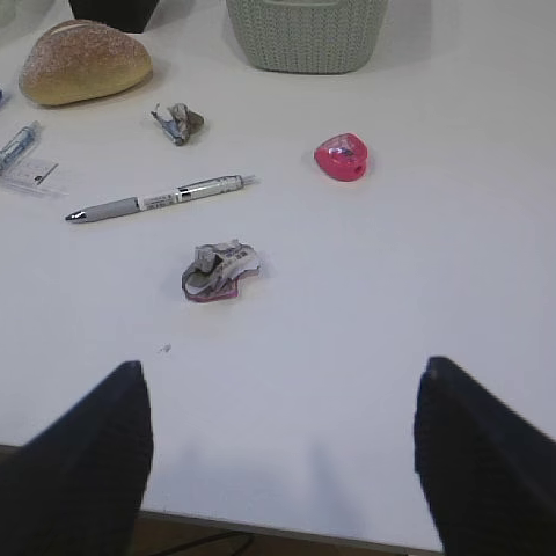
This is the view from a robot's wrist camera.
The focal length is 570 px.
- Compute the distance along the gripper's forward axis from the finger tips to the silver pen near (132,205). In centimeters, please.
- 32.2 centimeters forward.
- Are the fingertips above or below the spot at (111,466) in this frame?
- Above.
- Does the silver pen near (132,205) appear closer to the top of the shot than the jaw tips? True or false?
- True.
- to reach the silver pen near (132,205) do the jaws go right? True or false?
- false
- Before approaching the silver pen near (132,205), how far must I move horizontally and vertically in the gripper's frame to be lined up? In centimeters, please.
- 10.8 centimeters left, 7.4 centimeters down.
